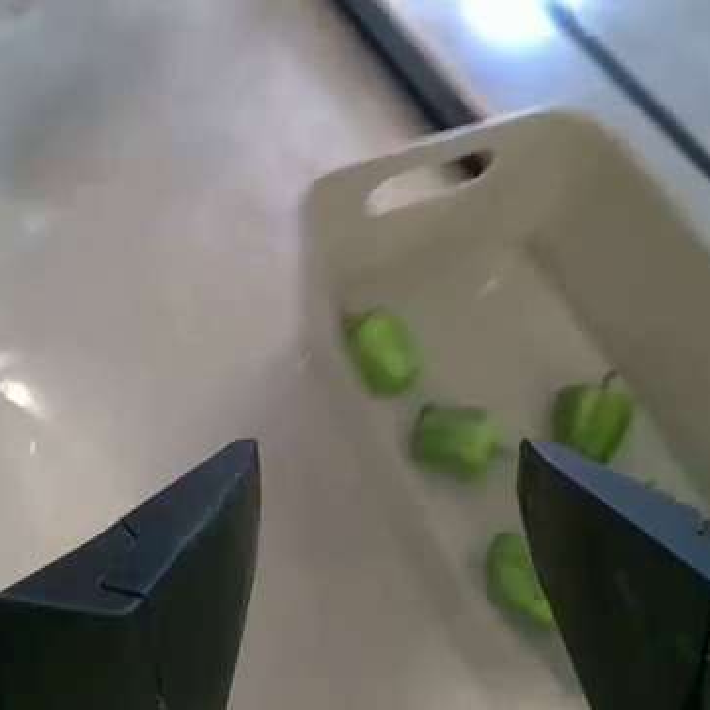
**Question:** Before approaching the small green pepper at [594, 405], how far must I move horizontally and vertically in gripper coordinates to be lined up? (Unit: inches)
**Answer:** The gripper should go 3.5 inches to the right and 2.1 inches down.

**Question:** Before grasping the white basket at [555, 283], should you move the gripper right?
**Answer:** Yes.

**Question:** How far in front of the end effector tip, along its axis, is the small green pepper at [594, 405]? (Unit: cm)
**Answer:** 13.6 centimetres from the fingertips.

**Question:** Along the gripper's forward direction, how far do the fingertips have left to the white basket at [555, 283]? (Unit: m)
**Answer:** 0.201 metres ahead.

